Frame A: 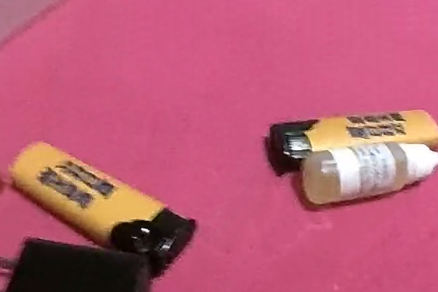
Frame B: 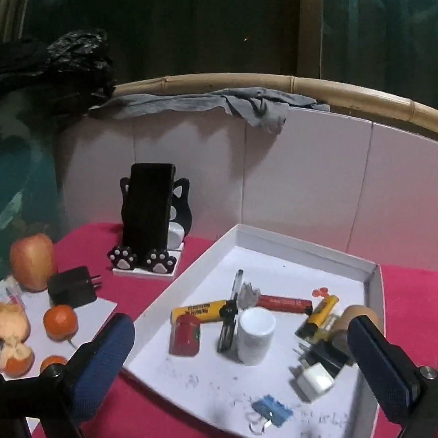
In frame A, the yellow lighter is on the left.
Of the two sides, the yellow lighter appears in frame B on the right.
